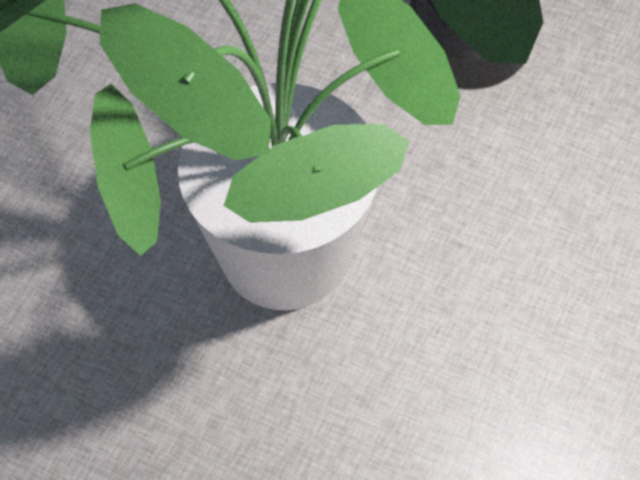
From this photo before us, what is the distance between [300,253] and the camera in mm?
720

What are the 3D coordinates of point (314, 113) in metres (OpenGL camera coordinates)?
(-0.003, 0.066, -0.758)

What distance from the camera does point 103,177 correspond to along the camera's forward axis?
64.6 centimetres

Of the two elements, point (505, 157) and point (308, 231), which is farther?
point (505, 157)

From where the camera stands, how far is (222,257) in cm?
75.7

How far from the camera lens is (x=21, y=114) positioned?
0.873 meters

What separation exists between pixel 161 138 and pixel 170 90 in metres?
0.283

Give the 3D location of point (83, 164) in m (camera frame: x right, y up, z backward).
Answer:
(-0.140, 0.045, -0.855)

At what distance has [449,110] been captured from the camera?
690 mm

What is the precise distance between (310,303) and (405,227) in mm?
74

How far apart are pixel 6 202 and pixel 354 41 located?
0.835 feet

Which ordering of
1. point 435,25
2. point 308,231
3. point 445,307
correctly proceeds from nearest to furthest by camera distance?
1. point 308,231
2. point 445,307
3. point 435,25

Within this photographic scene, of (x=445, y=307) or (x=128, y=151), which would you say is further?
(x=445, y=307)

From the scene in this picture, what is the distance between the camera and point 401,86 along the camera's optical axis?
69.6 cm

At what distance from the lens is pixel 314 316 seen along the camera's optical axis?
80.4 cm

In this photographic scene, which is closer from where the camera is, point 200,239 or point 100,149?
point 100,149

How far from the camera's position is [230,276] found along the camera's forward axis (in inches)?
30.97

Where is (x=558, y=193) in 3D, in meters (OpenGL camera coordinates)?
(0.139, 0.027, -0.841)

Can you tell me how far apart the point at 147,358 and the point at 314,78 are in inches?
8.18

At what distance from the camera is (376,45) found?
0.700 m

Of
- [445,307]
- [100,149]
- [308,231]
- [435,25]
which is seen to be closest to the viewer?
[100,149]

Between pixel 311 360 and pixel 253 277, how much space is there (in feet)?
0.209

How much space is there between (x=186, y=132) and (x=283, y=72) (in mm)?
93
